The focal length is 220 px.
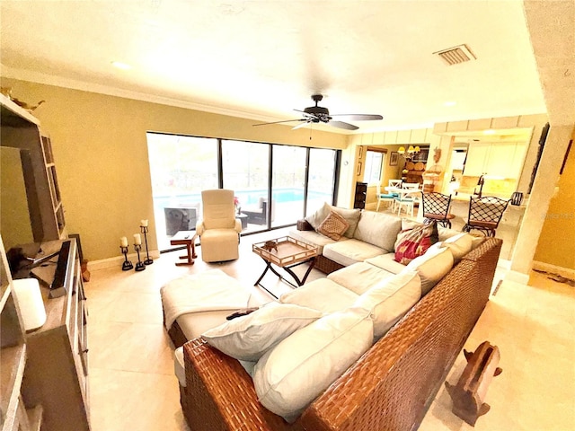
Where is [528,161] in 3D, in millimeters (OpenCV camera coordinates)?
(3528, -795, 3285)

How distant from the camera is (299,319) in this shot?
1.00 metres

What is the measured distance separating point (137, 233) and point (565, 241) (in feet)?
20.4

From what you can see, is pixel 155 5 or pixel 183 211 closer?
pixel 155 5

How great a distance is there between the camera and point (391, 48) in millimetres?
1636

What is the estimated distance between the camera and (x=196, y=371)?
3.32ft

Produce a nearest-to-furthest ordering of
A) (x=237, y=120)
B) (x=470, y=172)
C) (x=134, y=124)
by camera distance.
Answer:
(x=134, y=124) → (x=237, y=120) → (x=470, y=172)

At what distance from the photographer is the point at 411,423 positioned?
117cm

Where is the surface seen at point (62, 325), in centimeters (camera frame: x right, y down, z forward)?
(-100, 49, 100)

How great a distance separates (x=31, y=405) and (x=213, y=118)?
3.63 m

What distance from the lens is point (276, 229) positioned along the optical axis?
5.14 m

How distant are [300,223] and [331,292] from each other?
1.77 metres

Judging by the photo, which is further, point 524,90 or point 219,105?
point 219,105

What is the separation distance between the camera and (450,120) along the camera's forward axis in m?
3.96

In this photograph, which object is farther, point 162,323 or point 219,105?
point 219,105

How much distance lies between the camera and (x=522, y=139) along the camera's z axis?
4.88 meters

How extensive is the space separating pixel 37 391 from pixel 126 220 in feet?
8.58

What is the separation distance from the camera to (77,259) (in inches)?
78.9

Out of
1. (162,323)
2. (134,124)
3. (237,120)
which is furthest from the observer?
(237,120)

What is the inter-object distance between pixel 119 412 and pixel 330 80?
3.16m

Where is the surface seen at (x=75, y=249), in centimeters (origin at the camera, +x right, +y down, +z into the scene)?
(-178, 28, 189)

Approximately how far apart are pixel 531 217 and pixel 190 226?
5159mm

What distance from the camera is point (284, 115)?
4223 mm
